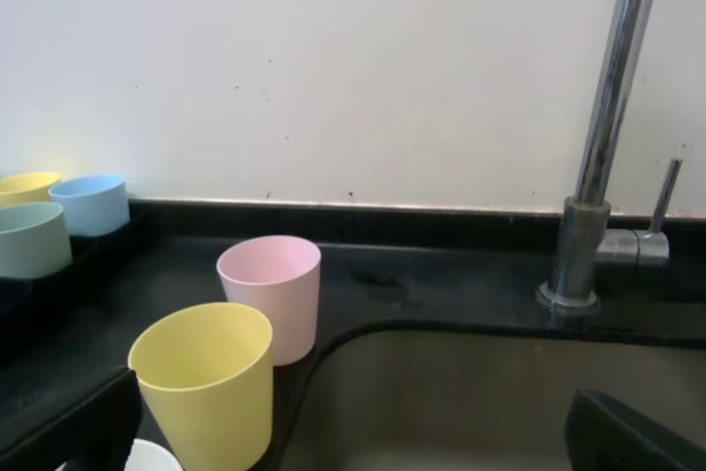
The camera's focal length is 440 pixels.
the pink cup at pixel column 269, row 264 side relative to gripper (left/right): left
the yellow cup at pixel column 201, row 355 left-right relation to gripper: left
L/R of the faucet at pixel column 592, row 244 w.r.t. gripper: right
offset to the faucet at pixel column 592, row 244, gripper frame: 7.8 inches right, 3.9 inches down, 10.1 inches forward
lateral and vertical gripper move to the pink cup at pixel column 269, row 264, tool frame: 2.8 inches left, 4.2 inches down
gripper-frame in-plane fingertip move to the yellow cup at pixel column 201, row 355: 3.8 inches left, 4.6 inches down
